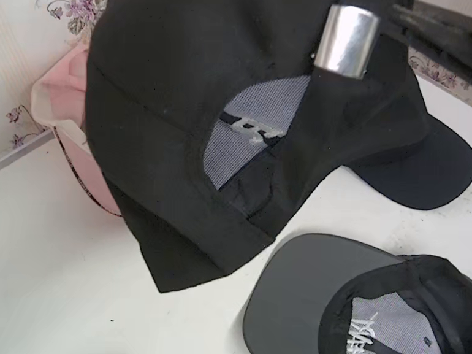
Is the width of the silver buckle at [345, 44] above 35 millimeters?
no
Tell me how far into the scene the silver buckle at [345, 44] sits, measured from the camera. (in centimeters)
around 14.3 centimeters
